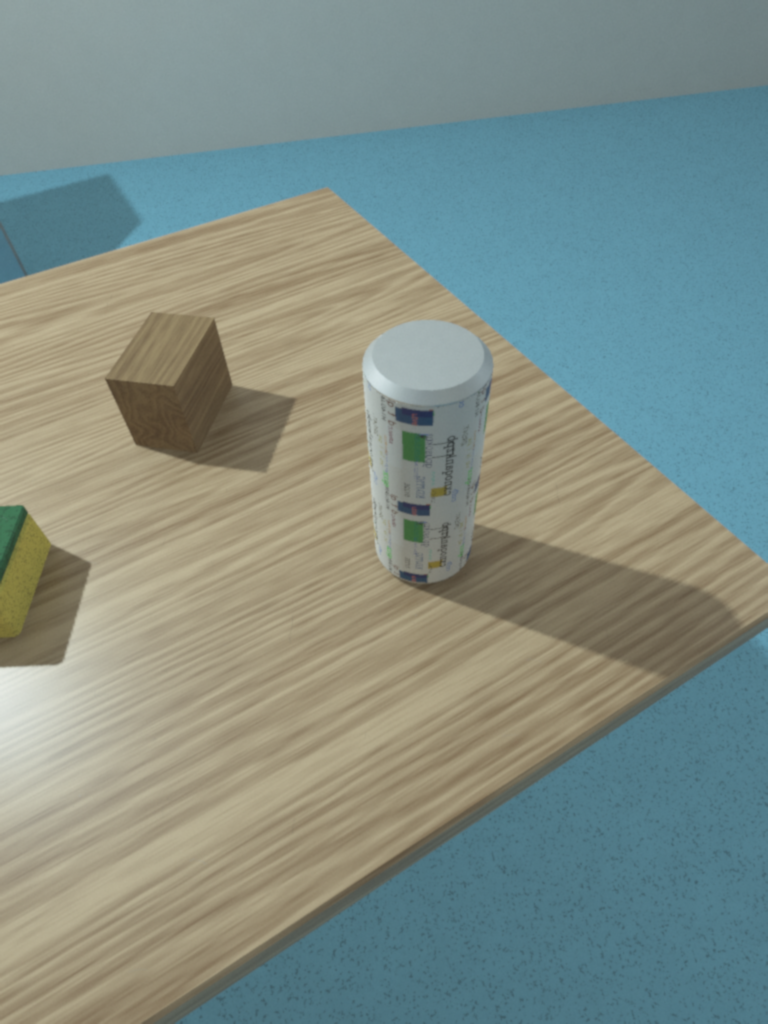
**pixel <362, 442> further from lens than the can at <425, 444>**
Yes.

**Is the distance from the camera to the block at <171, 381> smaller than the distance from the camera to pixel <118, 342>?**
Yes.

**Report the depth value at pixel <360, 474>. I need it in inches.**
15.8in.

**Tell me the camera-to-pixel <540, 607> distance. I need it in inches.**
13.4in.

